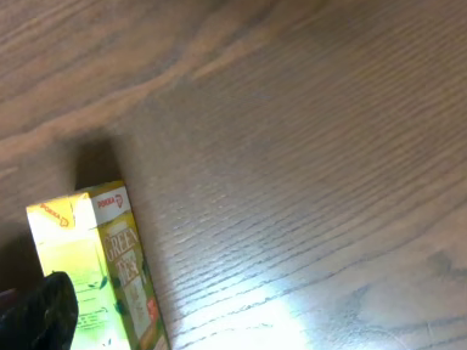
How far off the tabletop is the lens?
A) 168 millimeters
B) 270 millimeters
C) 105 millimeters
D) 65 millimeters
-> B) 270 millimeters
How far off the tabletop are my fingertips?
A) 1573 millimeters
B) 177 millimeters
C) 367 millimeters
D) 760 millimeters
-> B) 177 millimeters
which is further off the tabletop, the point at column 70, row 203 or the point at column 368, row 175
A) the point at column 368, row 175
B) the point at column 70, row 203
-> B) the point at column 70, row 203
